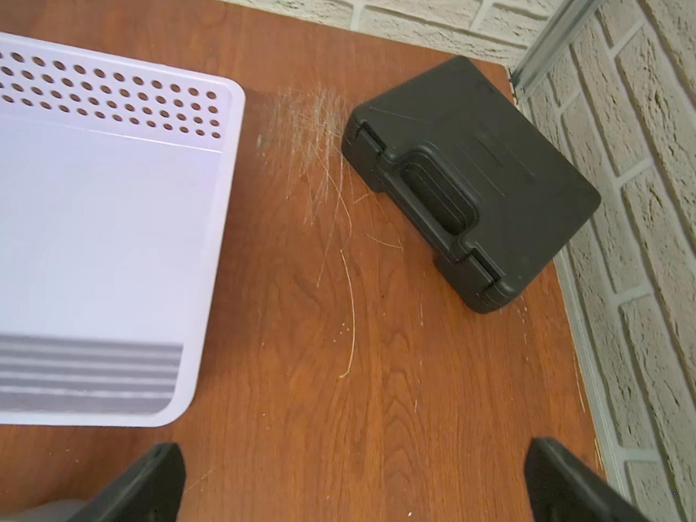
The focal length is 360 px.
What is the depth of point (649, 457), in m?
0.377
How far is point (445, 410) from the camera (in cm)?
32.3
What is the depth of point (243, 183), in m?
0.359
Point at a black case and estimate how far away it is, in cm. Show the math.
Pixel: (440, 144)
Opposite edges: (383, 94), (547, 263)
Span in pixels = sqrt((547 - 383)^2 + (263 - 94)^2) = 235 px
Actual span ≈ 21.7 cm
Depth = focal length * actual span / span in pixels = 360 * 21.7 / 235 = 33.2 cm
